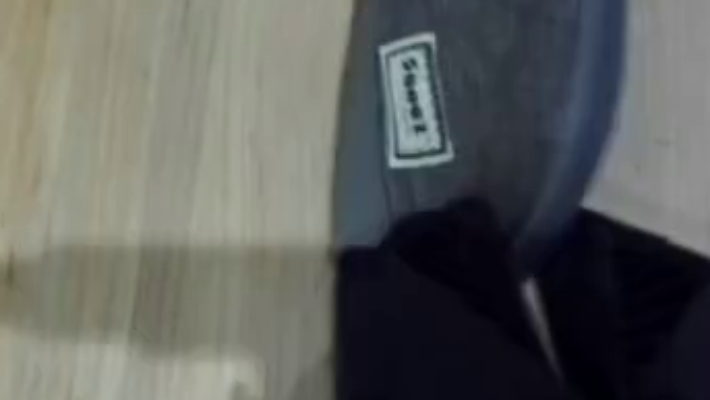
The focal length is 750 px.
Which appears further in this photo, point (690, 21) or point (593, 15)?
point (690, 21)

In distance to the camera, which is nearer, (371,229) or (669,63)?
(371,229)

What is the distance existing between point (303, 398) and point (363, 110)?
0.307 ft

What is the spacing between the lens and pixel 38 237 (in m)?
0.240

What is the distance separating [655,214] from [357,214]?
4.34 inches

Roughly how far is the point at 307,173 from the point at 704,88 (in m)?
0.152

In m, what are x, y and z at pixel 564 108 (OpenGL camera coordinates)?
(0.050, 0.022, -0.182)

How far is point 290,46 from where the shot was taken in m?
0.262

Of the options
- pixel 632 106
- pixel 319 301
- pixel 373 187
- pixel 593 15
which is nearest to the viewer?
pixel 593 15

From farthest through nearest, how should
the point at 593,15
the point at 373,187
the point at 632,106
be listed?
the point at 632,106 > the point at 373,187 > the point at 593,15

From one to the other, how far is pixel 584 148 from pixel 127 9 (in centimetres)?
16.3

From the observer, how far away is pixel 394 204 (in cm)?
21.7

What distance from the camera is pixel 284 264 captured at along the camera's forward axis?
0.820ft

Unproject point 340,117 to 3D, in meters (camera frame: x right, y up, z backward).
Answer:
(-0.005, 0.029, -0.260)

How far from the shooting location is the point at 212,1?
26.1 cm

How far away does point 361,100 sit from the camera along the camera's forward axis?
239 mm

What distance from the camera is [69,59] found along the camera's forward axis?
9.88 inches

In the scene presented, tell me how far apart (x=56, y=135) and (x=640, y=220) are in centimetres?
20.3

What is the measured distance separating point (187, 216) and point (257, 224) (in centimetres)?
2.3

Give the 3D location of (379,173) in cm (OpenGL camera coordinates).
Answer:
(0.7, 0.8, -22.4)

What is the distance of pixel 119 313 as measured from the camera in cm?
24.0

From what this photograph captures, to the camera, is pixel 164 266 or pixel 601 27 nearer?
pixel 601 27

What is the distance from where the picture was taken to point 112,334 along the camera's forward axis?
239mm
